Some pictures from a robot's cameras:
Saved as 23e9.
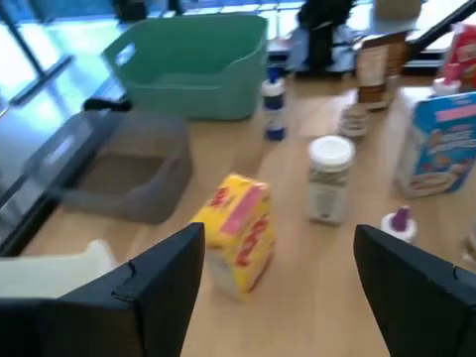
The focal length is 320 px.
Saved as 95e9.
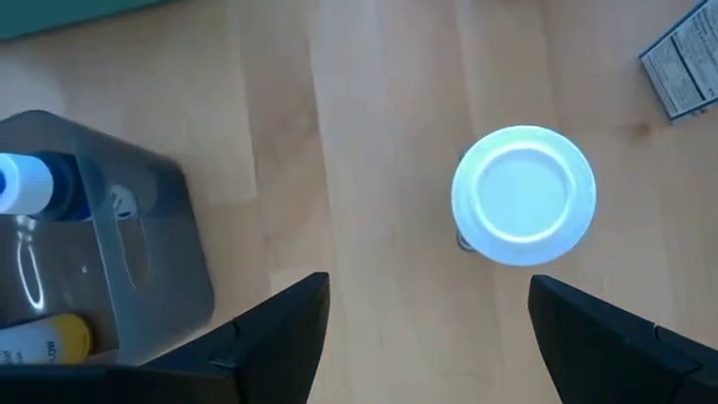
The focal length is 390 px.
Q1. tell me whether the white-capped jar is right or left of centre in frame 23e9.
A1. Right.

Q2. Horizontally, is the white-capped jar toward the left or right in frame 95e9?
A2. Right.

